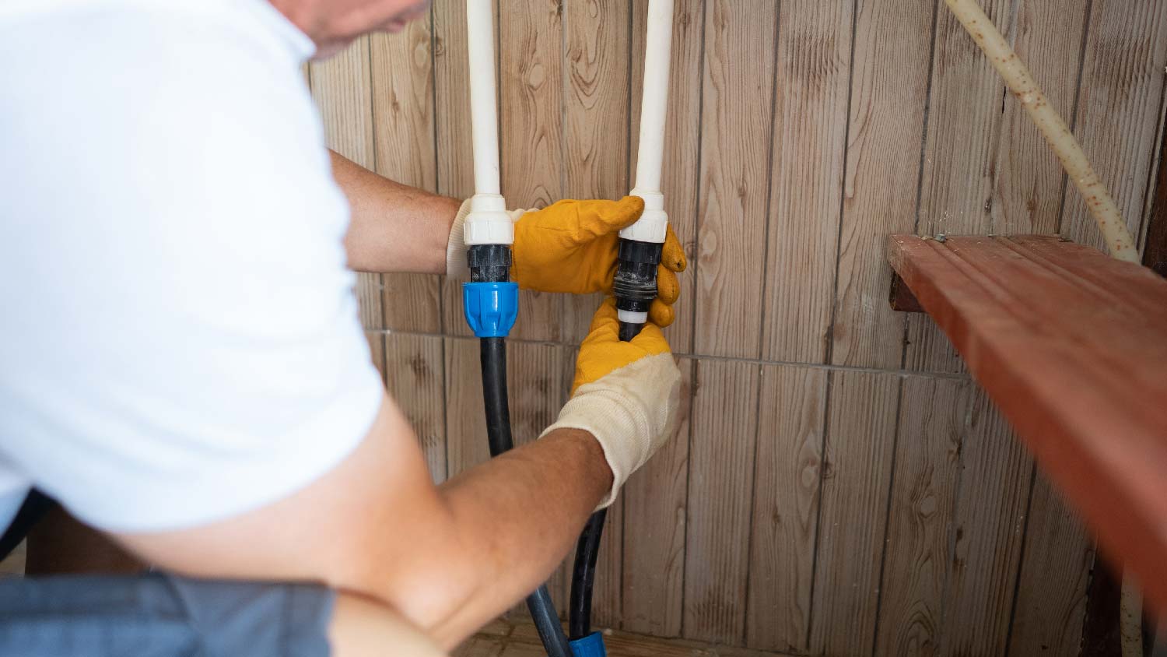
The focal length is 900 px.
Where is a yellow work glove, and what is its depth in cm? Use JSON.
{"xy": [576, 250], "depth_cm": 81.2}
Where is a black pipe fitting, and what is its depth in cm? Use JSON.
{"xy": [635, 280], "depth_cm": 77.5}
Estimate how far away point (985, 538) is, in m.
0.893
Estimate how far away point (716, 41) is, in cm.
84.3
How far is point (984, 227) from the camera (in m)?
0.826
